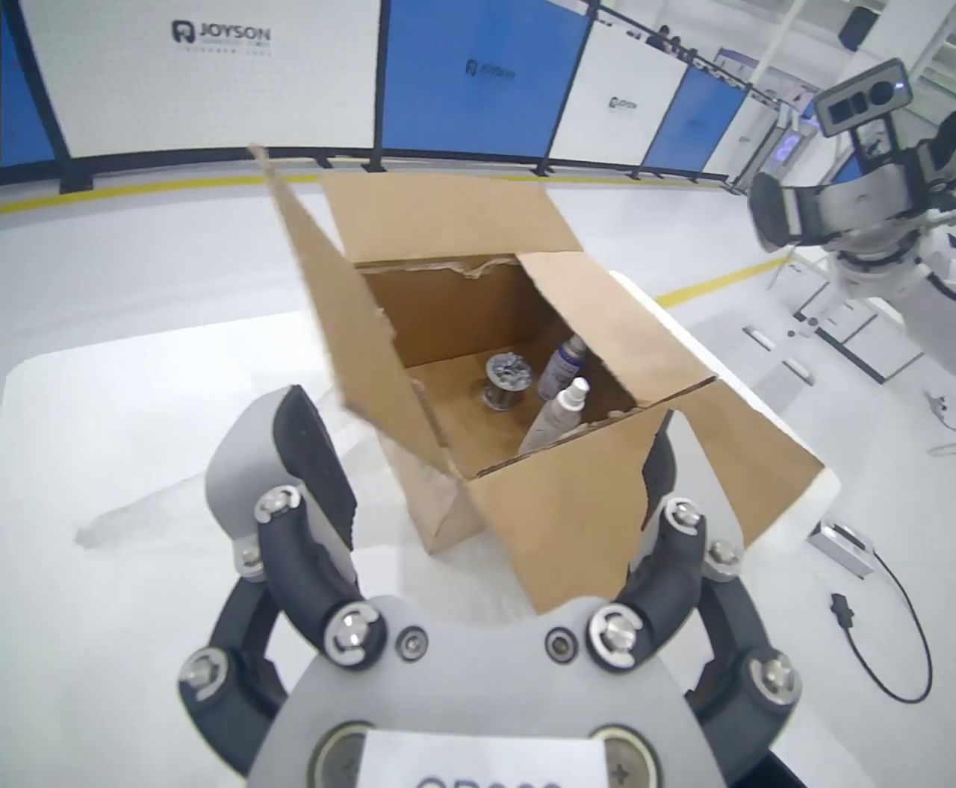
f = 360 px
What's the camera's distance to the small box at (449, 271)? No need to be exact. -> 39 cm
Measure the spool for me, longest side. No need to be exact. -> 7 cm
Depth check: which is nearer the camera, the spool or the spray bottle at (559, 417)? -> The spray bottle
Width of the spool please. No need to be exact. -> 5 cm
